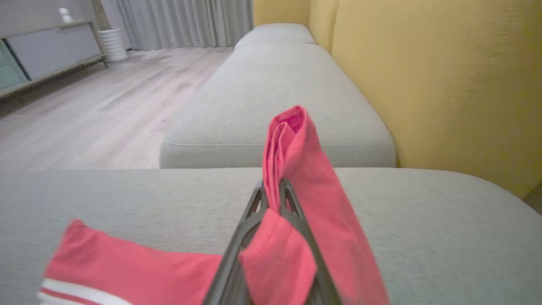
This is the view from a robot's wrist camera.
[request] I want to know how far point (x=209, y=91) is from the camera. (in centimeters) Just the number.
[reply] 62.1
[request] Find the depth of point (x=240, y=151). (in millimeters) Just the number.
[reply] 445
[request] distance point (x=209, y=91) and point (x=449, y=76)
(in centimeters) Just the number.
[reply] 56.8
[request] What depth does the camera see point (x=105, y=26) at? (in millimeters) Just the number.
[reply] 2418
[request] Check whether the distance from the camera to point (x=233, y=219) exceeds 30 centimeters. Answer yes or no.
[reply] no
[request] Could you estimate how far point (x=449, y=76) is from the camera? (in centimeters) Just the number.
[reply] 35.1
